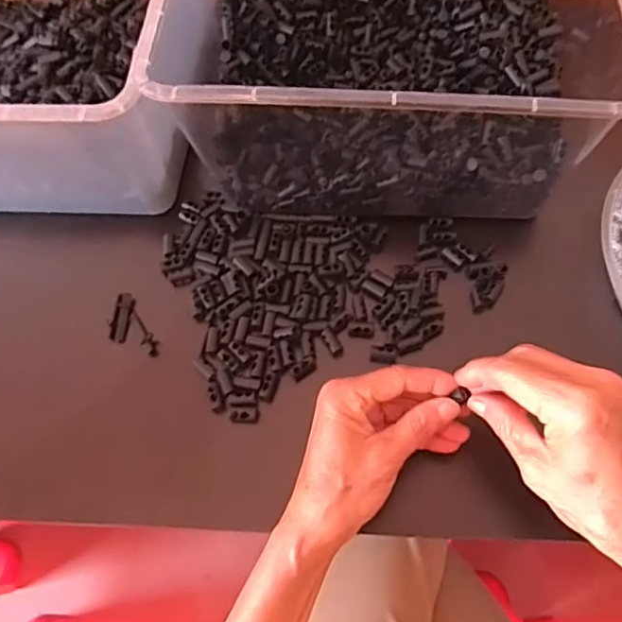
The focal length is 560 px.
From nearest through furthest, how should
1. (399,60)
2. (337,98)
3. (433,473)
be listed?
(337,98) → (433,473) → (399,60)

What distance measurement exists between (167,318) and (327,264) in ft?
0.411

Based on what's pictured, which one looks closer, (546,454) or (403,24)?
(546,454)

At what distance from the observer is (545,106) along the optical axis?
29.3cm

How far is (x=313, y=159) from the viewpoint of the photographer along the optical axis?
427mm

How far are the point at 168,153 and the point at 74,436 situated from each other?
210 millimetres

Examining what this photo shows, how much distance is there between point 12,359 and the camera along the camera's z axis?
43.0 cm

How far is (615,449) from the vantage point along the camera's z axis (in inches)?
9.80

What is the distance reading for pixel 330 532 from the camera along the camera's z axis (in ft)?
1.013

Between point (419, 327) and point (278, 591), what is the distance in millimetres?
185

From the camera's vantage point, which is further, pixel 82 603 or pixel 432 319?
pixel 82 603

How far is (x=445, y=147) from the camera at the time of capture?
0.387m

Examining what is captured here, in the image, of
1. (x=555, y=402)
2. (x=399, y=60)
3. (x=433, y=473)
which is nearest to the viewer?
(x=555, y=402)

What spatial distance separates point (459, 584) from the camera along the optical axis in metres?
0.494

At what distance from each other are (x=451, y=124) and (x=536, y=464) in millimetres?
241

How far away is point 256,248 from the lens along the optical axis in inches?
17.05

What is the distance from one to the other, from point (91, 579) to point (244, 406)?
0.888 m

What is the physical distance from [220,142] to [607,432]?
0.332 meters

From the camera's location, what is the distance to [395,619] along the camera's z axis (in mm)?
450

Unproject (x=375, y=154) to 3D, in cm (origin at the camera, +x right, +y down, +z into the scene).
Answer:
(4.8, -11.5, 40.1)

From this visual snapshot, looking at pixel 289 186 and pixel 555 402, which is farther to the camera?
pixel 289 186

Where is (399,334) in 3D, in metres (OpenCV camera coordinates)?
(0.063, 0.015, 0.395)

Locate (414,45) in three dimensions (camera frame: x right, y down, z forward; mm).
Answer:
(83, -214, 432)
